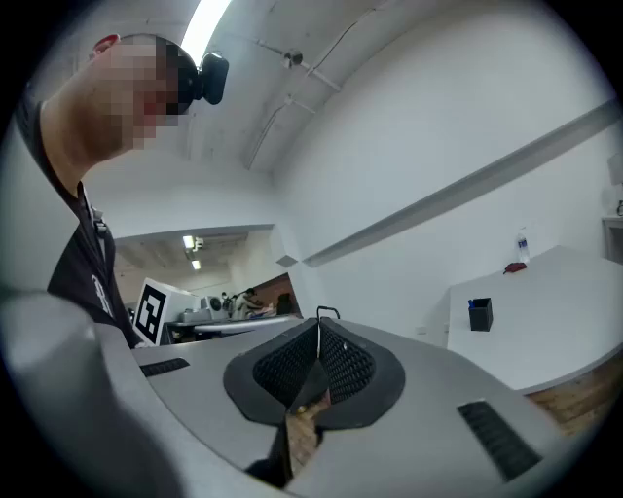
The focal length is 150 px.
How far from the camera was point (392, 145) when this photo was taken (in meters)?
0.917

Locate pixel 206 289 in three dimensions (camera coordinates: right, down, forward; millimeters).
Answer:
(-3273, 1304, 3791)

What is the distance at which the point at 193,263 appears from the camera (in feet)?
12.301

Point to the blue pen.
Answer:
(471, 303)

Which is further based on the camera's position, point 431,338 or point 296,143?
point 296,143

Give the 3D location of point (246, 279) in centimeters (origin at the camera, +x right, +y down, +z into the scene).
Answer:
(-184.6, 90.3, 374.1)

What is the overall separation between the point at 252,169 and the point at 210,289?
3.800 m

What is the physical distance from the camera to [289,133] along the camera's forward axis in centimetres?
166.7

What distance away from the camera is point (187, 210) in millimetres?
1356

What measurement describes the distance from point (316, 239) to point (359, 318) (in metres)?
0.977

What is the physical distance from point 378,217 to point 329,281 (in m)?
0.955

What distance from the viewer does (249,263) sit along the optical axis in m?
3.444

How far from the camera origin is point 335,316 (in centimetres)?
167.4

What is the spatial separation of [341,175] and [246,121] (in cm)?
139.9

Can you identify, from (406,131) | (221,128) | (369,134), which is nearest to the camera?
(406,131)

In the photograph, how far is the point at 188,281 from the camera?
140.04 inches

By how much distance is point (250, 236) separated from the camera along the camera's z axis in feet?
10.651

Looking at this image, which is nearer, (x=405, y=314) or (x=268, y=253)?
(x=405, y=314)
